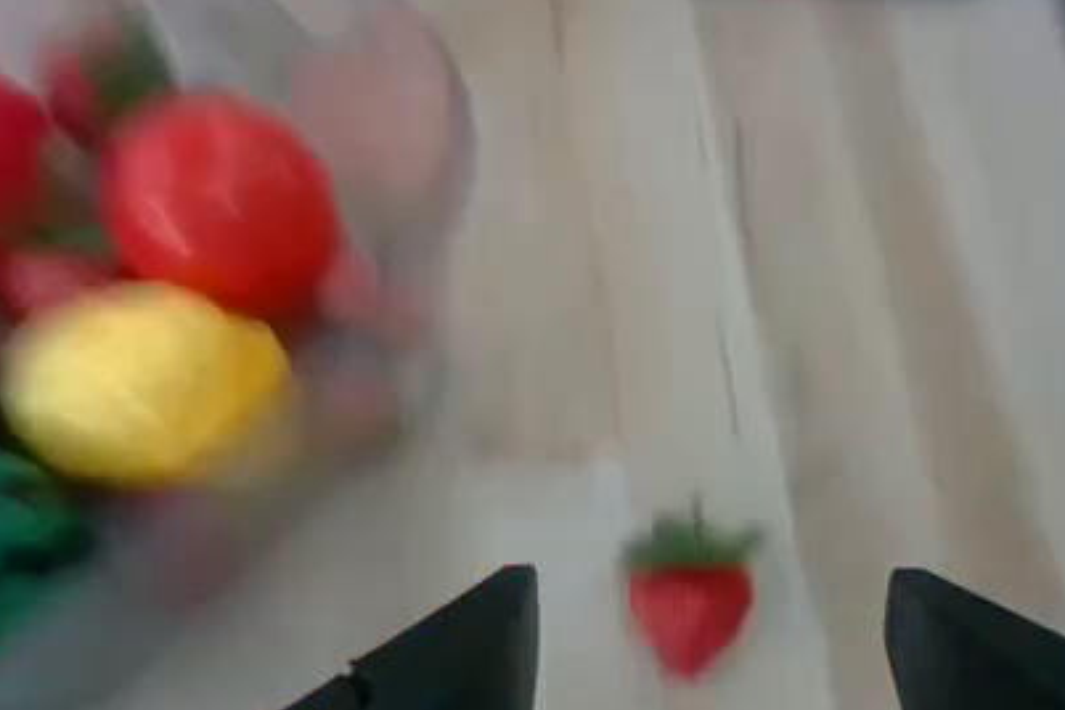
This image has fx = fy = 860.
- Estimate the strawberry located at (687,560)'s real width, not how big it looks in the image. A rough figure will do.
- 4 centimeters
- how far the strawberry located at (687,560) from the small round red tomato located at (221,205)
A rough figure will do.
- 15 centimeters
